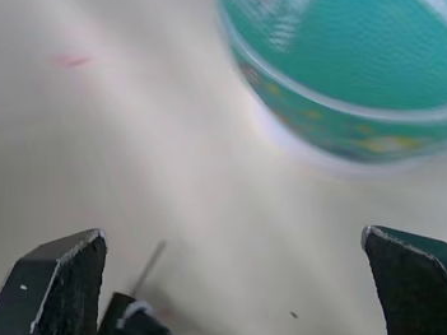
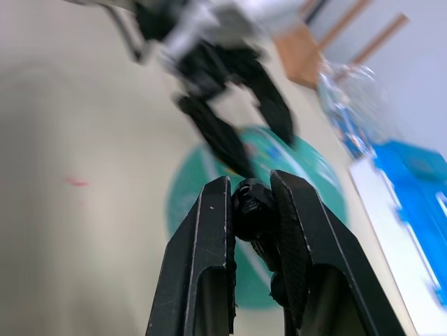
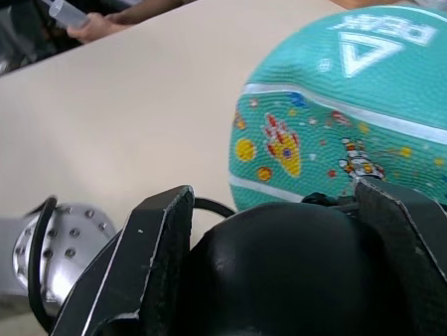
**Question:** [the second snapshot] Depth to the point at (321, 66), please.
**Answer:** 0.66 meters

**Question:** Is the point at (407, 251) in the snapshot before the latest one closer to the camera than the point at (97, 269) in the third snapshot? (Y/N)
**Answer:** N

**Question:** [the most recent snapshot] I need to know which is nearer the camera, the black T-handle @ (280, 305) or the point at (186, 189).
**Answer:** the black T-handle @ (280, 305)

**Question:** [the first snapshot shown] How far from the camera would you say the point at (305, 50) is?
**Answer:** 0.21 meters

